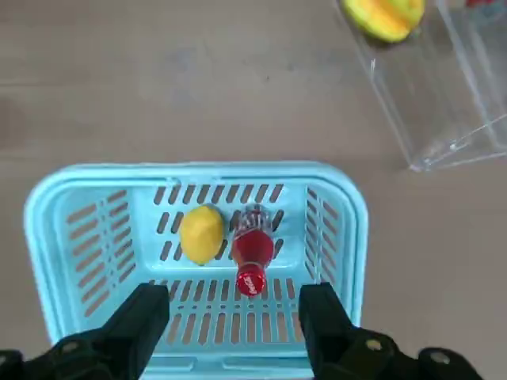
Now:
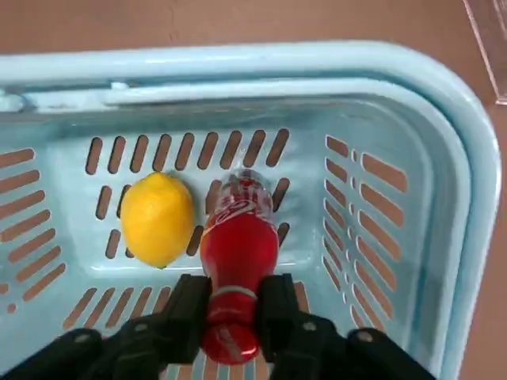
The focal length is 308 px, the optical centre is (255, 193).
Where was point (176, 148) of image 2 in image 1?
[212, 191]
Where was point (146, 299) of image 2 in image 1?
[189, 288]
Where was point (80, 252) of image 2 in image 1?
[144, 255]
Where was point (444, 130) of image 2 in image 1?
[344, 198]
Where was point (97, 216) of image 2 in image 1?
[157, 232]
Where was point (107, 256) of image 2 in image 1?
[161, 259]
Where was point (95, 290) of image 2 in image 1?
[154, 281]
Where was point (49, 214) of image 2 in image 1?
[130, 229]
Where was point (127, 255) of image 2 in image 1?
[174, 259]
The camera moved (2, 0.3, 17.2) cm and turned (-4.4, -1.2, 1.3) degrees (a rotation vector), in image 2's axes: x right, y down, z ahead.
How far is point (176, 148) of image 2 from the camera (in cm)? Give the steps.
In image 1: (212, 191)
Lens distortion: small
With the camera's turn undone = (212, 191) rotated by (4.4, 1.2, -1.3) degrees = (218, 168)
Shift in x = 218 - 176 = 42 px
Pixels from centre = 218 - 255 = -37 px
Depth = (focal length * move right - pixels from centre * move ahead) / shift = (308 * 2 - (-37) * 17.2) / 42 = (616 - (-636.4)) / 42 = 1252.4 / 42 = 29.8 cm
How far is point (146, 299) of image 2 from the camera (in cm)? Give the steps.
In image 1: (189, 288)
Lens distortion: small
With the camera's turn undone = (189, 288) rotated by (4.4, 1.2, -1.3) degrees = (199, 264)
Shift in x = 199 - 146 = 53 px
Pixels from centre = 199 - 255 = -56 px
Depth = (focal length * move right - pixels from centre * move ahead) / shift = (308 * 2 - (-56) * 17.2) / 53 = (616 - (-963.2)) / 53 = 1579.2 / 53 = 29.8 cm
